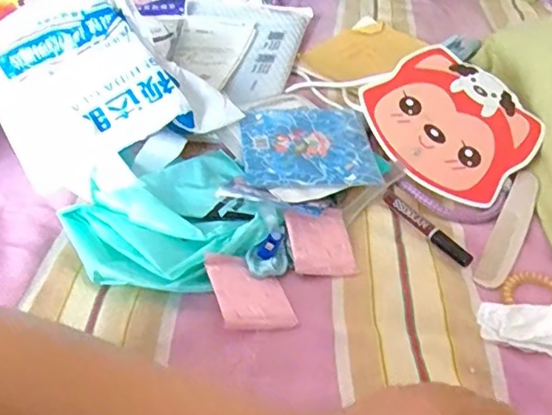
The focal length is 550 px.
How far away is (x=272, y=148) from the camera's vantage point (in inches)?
20.05

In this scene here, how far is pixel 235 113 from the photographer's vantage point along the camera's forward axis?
53.0 cm

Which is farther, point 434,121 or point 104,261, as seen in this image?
point 434,121

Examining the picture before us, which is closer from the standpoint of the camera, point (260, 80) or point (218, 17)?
point (260, 80)

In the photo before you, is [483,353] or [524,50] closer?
[483,353]

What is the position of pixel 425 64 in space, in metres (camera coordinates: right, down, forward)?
(0.157, -0.150, 0.576)

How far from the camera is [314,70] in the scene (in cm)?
70.2

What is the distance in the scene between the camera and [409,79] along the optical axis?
56.4 centimetres

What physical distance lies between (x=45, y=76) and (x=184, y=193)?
14.7 cm

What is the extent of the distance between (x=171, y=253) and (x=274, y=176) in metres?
0.12

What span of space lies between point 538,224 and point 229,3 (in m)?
0.52

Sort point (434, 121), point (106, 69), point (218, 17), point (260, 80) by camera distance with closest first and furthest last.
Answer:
1. point (106, 69)
2. point (434, 121)
3. point (260, 80)
4. point (218, 17)

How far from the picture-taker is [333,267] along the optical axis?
449 millimetres

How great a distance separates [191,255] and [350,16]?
579 mm

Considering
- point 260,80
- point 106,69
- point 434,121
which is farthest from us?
point 260,80

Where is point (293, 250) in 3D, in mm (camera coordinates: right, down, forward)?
(14, 35, 443)

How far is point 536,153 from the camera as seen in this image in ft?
1.80

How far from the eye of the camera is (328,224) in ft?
1.55

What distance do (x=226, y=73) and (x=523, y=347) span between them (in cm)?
42.2

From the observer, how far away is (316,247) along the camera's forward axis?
455 millimetres

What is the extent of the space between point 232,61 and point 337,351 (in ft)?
1.30

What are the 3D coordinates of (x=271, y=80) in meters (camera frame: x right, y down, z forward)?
(-0.006, -0.149, 0.638)

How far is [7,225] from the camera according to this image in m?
0.47
